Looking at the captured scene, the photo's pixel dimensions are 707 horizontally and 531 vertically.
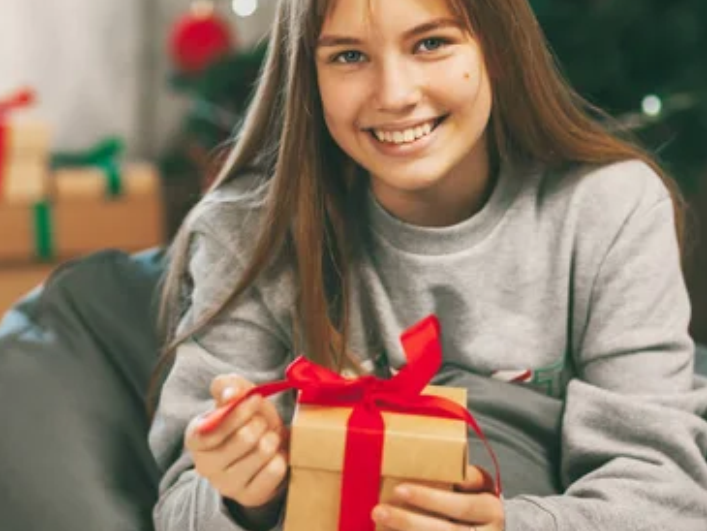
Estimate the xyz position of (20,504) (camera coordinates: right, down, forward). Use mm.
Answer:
(-331, 237, 1477)

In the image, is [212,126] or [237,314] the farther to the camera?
[212,126]

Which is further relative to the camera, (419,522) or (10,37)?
(10,37)

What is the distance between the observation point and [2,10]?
9.97 feet

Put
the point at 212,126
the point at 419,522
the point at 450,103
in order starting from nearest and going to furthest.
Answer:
the point at 419,522 < the point at 450,103 < the point at 212,126

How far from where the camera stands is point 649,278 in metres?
1.36

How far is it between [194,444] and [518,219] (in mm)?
439

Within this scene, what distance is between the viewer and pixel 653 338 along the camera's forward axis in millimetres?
1339

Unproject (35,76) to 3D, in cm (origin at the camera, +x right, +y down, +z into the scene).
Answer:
(-66, -40, 309)

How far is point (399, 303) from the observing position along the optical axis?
142 cm

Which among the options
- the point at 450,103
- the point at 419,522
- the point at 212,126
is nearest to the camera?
the point at 419,522

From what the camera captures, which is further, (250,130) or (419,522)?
(250,130)

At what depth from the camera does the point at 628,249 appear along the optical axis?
137 cm

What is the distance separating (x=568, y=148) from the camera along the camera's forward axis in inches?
56.0

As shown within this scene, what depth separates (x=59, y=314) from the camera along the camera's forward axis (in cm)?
168

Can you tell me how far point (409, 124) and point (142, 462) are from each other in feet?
1.65

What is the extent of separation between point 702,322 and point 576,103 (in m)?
1.96

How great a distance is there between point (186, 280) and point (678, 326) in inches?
19.4

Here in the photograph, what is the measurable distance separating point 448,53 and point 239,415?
15.4 inches

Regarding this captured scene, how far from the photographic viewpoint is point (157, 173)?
2.98m

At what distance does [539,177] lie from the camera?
144 centimetres

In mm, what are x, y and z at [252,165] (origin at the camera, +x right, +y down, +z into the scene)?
(-101, -100, 1474)

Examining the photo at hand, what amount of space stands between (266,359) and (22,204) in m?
1.34
